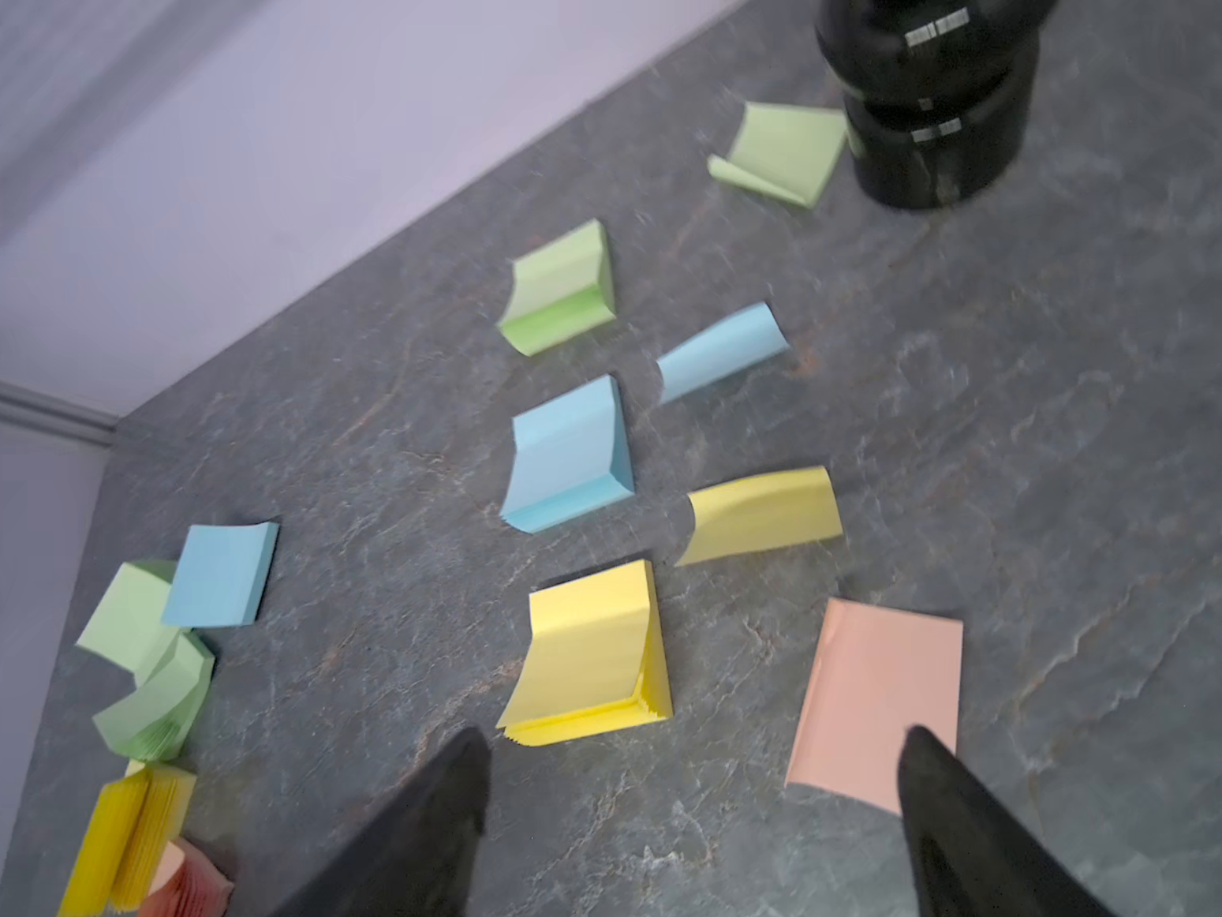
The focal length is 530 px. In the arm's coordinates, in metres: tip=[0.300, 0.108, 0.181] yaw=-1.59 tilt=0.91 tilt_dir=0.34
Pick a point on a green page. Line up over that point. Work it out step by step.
Green page: at (786, 149)
Where the gripper would land: (842, 714)
Offset right in the picture ≈ -0.005 m
Offset up in the picture ≈ 0.316 m
Picture right, in the arm's axes = (cos(yaw), sin(yaw)) = (cos(-1.59), sin(-1.59)) = (-0.019, -1.000)
Picture up, in the arm's axes = (-sin(yaw), cos(yaw)) = (1.000, -0.019)
Move = offset right × picture right + offset up × picture up = -0.005 × (-0.019, -1.000) + 0.316 × (1.000, -0.019) = (0.316, -0.001) m
Target = tip + move = (0.300, 0.108) + (0.316, -0.001) = (0.616, 0.107) m
Distance to move = √(0.316² + (-0.001)²) = 0.316 m
Lined up already (within 0.02 m)? 0.316 ≥ 0.02, so no
